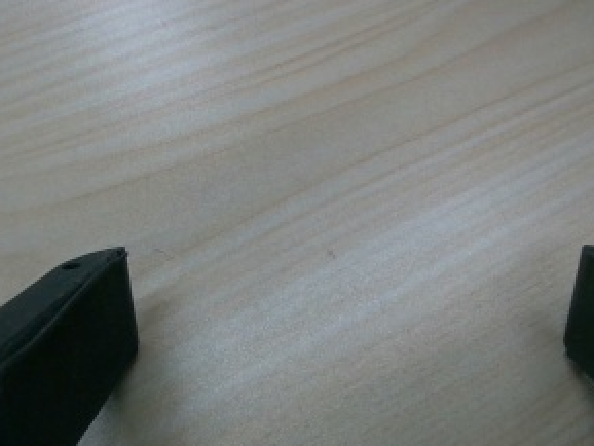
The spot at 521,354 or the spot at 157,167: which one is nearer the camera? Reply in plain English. Between the spot at 521,354 and the spot at 157,167, the lens is nearest to the spot at 521,354.
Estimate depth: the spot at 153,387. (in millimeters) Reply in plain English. From where the picture was taken, the spot at 153,387 is about 95 mm away.
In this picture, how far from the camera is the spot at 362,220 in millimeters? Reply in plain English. The distance from the camera to the spot at 362,220 is 113 mm.
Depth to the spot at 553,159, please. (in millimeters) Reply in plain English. The z-distance from the camera to the spot at 553,159 is 121 mm.
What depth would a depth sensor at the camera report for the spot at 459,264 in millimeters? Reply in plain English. The distance from the camera to the spot at 459,264 is 107 mm.
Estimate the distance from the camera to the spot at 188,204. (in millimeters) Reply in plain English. Looking through the camera, the spot at 188,204 is about 116 mm away.
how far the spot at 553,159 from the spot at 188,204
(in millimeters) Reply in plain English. The segment joining the spot at 553,159 and the spot at 188,204 has a length of 100 mm.
